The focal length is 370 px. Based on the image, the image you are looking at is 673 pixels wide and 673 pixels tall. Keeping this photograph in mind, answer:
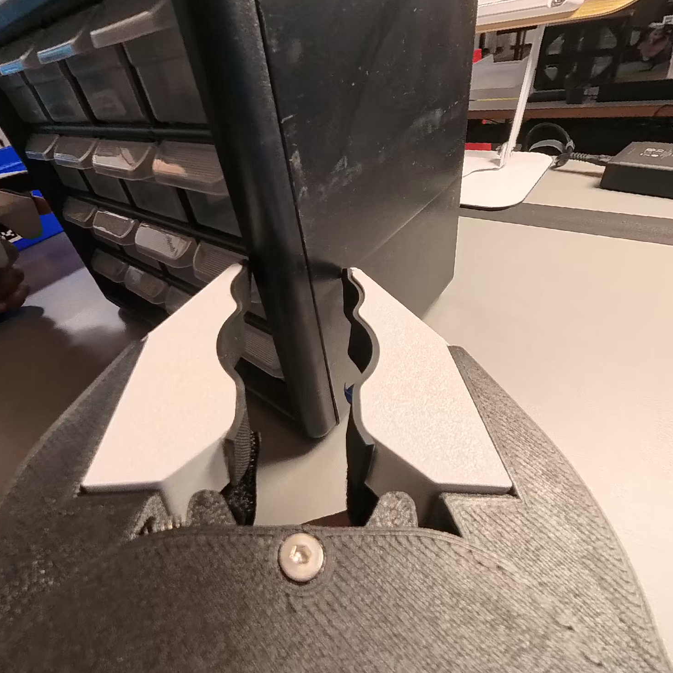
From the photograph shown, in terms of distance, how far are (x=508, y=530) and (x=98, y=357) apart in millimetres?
306

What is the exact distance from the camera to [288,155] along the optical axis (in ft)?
0.36

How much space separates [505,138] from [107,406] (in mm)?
1840

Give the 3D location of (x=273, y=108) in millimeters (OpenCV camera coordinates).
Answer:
(-19, -66, 99)

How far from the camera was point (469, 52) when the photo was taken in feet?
0.59

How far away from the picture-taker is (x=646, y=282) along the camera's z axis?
0.907 feet

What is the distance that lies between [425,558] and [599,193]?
445 mm

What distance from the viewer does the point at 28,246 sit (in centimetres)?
46.4

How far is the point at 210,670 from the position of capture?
43mm

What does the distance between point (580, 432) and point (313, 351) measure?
0.14 m

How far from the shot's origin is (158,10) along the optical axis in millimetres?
86

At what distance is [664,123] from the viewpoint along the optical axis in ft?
4.00

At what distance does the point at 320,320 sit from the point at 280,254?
39 millimetres

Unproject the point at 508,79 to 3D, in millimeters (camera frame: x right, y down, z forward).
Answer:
(751, -1158, 1623)

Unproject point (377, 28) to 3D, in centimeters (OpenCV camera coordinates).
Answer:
(1.3, -10.8, 12.1)

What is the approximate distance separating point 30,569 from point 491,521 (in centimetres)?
6.9

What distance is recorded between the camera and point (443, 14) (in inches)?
5.86

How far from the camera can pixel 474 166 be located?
0.46m
